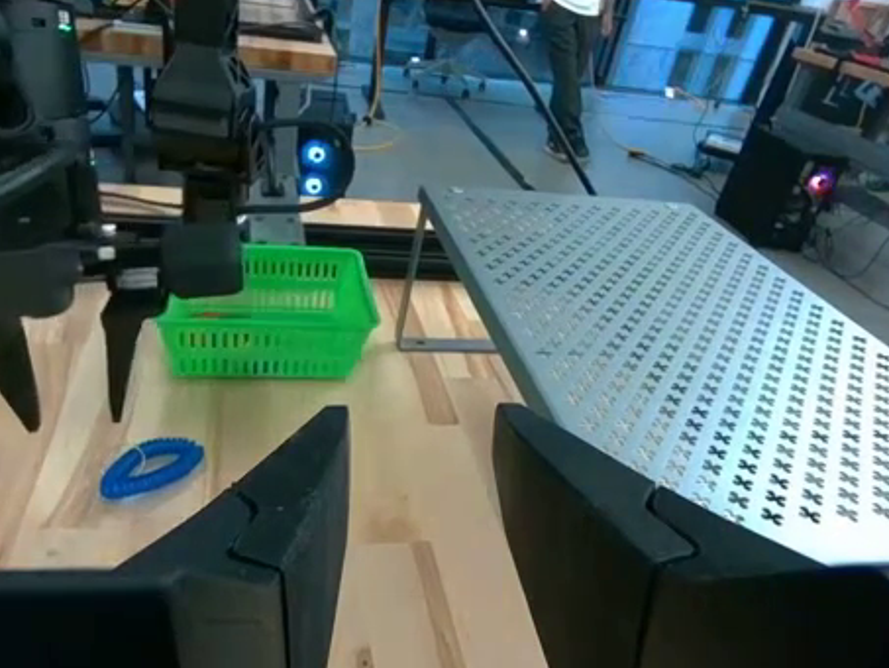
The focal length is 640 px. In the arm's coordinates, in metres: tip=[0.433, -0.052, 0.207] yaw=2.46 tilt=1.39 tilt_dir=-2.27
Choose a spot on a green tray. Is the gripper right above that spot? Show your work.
Green tray: pixel (287, 329)
Going straight down, the gripper lands: below the image
Gap right in the image ≈ -0.055 m
Gap up in the image ≈ 0.289 m
Image right, in the arm's axes = (cos(yaw), sin(yaw)) = (cos(2.46), sin(2.46)) = (-0.777, 0.630)
Image up, in the arm's axes = (-sin(yaw), cos(yaw)) = (-0.630, -0.777)
Move = gap right · image right + gap up · image up = -0.055 · (-0.777, 0.630) + 0.289 · (-0.630, -0.777) = (-0.139, -0.259) m
Target = tip + move = (0.433, -0.052) + (-0.139, -0.259) = (0.294, -0.311) m
Distance to move = √((-0.139)² + (-0.259)²) = 0.294 m
Lined up (within 0.02 m)? 0.294 ≥ 0.02, so no
